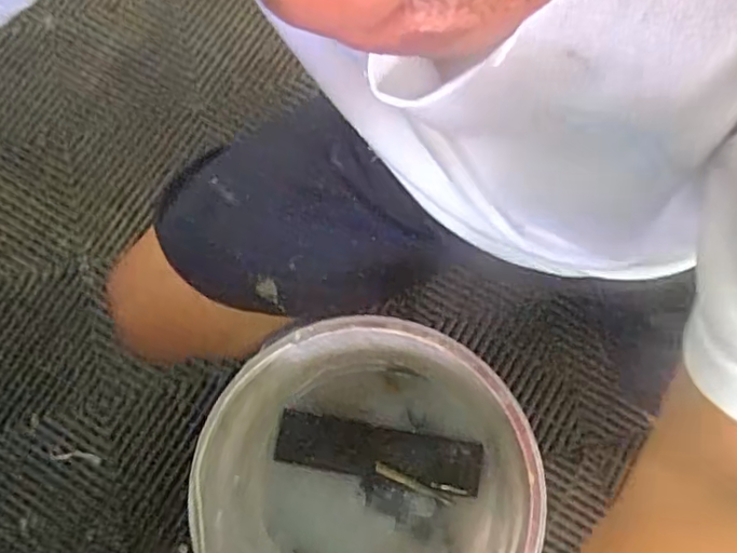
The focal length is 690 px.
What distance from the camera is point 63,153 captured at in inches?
39.18

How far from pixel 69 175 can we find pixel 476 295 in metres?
0.606

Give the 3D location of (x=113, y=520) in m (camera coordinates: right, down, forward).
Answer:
(-0.324, 0.309, 0.871)

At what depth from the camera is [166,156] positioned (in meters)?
1.003

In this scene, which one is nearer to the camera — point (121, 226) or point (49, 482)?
point (49, 482)

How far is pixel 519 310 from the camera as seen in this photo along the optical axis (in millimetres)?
926

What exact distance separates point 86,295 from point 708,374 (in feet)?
2.850

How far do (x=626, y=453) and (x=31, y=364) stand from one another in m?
0.783

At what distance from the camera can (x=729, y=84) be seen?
231mm

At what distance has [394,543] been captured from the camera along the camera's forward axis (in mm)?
741

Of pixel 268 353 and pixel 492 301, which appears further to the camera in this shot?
pixel 492 301

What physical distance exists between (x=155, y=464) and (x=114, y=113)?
50.9 centimetres

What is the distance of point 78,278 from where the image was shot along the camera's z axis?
37.60 inches

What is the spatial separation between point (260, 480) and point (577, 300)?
18.41 inches

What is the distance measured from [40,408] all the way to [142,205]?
30.9 cm

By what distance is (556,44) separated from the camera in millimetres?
267

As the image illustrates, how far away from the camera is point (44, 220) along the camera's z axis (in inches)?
38.47

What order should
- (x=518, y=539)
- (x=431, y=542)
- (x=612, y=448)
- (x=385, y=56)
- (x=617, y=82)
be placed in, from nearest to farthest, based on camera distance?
(x=617, y=82) → (x=385, y=56) → (x=518, y=539) → (x=431, y=542) → (x=612, y=448)

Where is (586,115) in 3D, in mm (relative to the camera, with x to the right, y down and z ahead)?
(95, -70, 298)

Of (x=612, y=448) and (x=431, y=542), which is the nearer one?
(x=431, y=542)

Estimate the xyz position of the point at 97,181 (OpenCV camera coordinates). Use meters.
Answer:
(-0.391, -0.136, 0.991)

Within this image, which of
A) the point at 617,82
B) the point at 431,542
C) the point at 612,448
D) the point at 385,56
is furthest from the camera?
the point at 612,448

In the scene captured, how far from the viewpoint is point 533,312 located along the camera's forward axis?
0.921m
